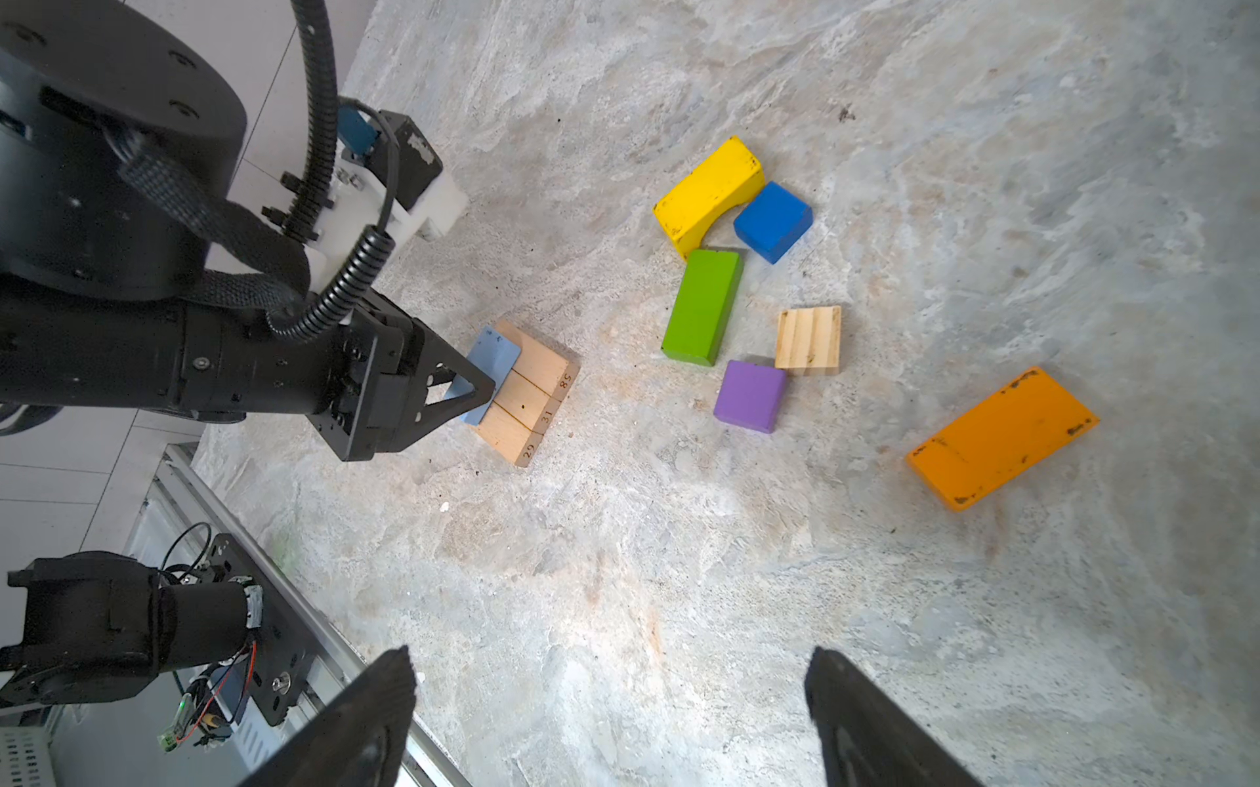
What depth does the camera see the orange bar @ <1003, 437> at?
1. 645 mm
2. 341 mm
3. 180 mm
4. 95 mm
3. 180 mm
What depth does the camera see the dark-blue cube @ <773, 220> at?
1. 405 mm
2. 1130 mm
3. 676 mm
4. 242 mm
4. 242 mm
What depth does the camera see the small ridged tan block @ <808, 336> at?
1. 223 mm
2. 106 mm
1. 223 mm
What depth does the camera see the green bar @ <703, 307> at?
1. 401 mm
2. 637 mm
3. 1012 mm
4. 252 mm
4. 252 mm
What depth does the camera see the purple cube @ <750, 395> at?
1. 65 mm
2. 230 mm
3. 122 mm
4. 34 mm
2. 230 mm
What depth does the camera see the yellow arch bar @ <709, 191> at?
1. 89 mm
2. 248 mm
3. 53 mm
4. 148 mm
2. 248 mm
